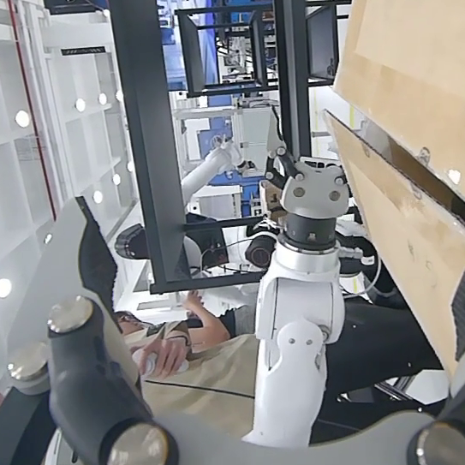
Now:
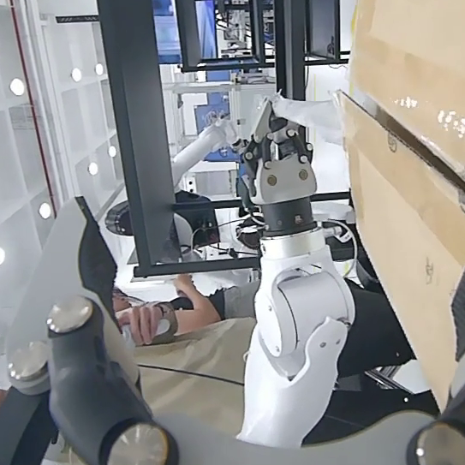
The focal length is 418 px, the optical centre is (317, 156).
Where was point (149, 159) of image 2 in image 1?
[161, 181]
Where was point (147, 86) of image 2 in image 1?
[158, 113]
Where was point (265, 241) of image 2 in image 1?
[279, 248]
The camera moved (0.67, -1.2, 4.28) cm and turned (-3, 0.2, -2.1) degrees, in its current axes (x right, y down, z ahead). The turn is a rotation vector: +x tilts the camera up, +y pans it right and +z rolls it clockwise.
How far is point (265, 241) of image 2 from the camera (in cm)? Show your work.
In image 1: (279, 248)
Lens distortion: small
With the camera's turn undone = (279, 248) rotated by (3, -0.2, 2.1) degrees = (275, 224)
Disparity in y = 224 - 241 = -17 px
Pixels from centre = 224 - 156 = 68 px
Depth = (focal length * move down - pixels from centre * move ahead) / disparity = (418 * (-1.2) - 68 * 4.28) / (-17) = (-501.6 - 291.04) / (-17) = -792.64 / (-17) = 46.6 cm
